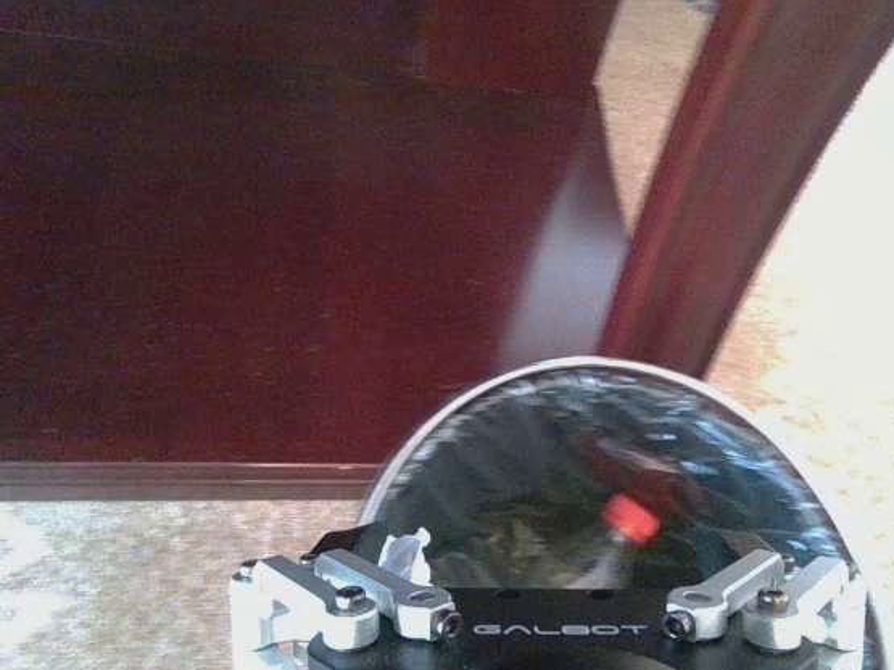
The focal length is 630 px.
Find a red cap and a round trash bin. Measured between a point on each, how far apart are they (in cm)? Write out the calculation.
Red cap: pixel (632, 516), depth: about 41.2 cm
Round trash bin: pixel (484, 408), depth: about 29.0 cm
Offset across the image: about 11.8 cm
Depth offset = 41.2 - 29.0 = 12.2 cm
Distance = sqrt(offset across the image^2 + depth offset^2) = sqrt(11.8^2 + 12.2^2) = 17.0 cm
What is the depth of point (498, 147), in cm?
63.7
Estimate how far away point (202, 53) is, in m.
0.608
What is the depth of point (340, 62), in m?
0.628
